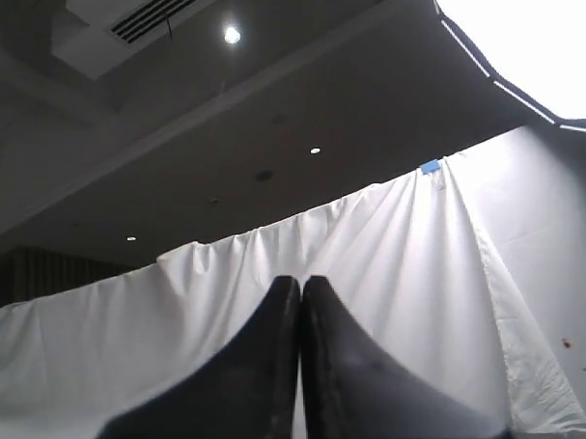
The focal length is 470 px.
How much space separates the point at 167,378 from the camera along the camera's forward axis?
4.829 ft

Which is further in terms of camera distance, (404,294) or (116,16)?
(116,16)

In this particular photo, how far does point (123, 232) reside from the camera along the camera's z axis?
4593 mm

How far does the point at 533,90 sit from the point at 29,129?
3092mm

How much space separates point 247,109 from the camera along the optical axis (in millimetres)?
3239

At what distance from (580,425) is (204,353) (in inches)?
38.09

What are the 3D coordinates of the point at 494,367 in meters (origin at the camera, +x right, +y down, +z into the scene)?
(0.478, 0.349, 1.148)

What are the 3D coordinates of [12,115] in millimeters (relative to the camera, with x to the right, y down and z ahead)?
(-1765, -657, 3005)

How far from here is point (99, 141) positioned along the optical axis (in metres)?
3.371

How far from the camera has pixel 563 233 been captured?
1.187 metres

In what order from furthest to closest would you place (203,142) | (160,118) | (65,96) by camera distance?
(203,142), (160,118), (65,96)

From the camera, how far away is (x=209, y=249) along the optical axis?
156.1 centimetres

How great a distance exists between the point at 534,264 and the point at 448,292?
0.217 m

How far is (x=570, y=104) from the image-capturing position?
1058 millimetres

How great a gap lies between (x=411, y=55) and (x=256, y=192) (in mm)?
1908

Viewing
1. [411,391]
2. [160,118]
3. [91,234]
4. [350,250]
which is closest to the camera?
[411,391]

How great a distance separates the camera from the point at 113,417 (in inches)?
59.39

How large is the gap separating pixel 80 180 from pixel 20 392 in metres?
2.318

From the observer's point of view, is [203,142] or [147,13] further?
[203,142]

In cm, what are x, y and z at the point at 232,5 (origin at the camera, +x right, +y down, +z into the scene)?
(-33.5, -118.1, 259.6)

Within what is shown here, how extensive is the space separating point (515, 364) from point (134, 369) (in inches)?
43.48

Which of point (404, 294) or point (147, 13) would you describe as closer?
point (404, 294)

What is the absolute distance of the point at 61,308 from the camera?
5.725 ft
